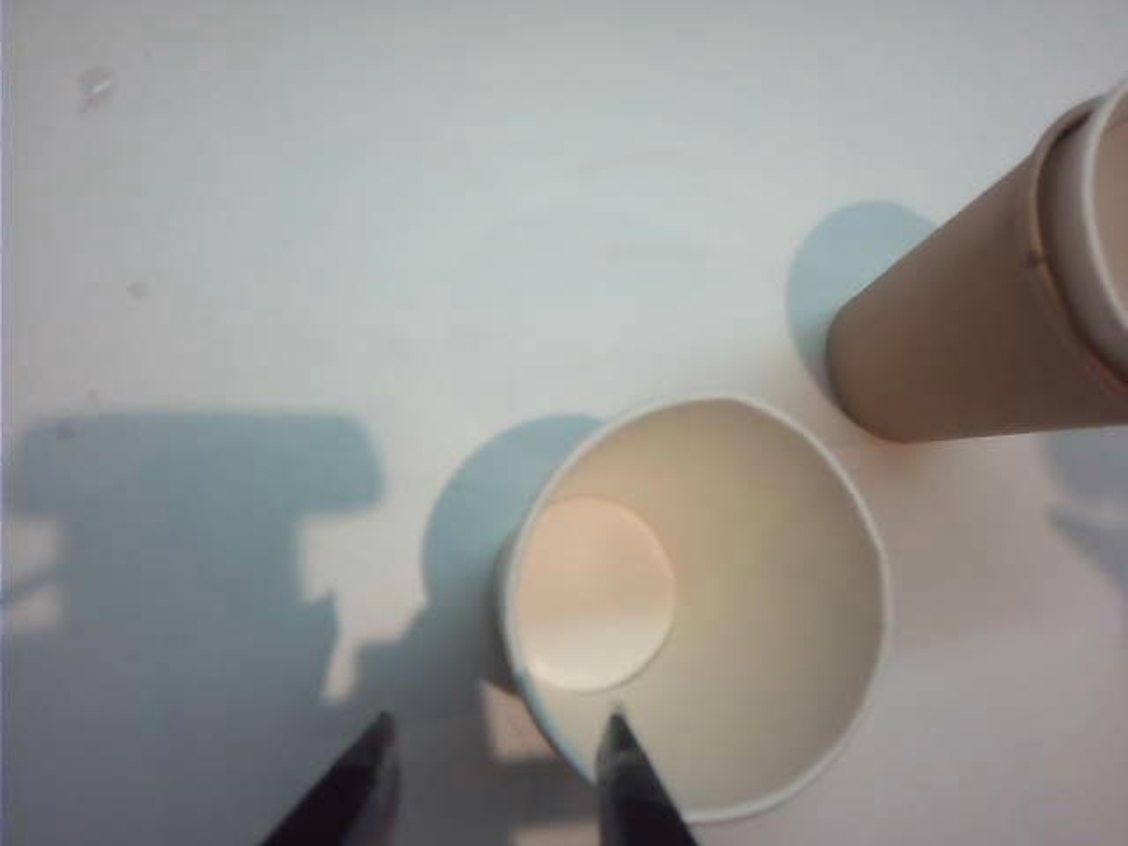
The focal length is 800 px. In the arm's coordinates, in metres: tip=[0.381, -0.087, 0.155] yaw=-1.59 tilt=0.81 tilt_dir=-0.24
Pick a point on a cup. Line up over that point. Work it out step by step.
Cup: pixel (695, 586)
Going straight down, the gripper lands at: (435, 695)
Error right in the picture ≈ 0.067 m
Error up in the picture ≈ 0.029 m
Picture right, in the arm's axes = (cos(yaw), sin(yaw)) = (cos(-1.59), sin(-1.59)) = (-0.019, -1.000)
Picture up, in the arm's axes = (-sin(yaw), cos(yaw)) = (1.000, -0.019)
Move = error right * picture right + error up * picture up = 0.067 * (-0.019, -1.000) + 0.029 * (1.000, -0.019) = (0.028, -0.068) m
New position = tip + move = (0.381, -0.087) + (0.028, -0.068) = (0.409, -0.155) m
Length of the move = sqrt(0.028^2 + (-0.068)^2) = 0.074 m
Lined up before moving (within 0.02 m)? 0.074 >= 0.02, so no
